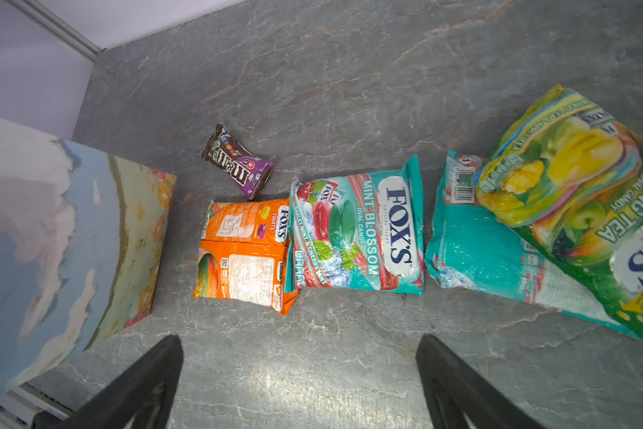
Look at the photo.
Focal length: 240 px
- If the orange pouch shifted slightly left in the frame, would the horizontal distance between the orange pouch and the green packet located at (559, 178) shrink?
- No
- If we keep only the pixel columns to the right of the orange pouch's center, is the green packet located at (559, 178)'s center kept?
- Yes
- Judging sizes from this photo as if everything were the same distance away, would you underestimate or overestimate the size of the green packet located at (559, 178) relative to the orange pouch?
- Overestimate
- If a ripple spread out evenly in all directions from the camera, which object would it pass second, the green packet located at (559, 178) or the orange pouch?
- The orange pouch
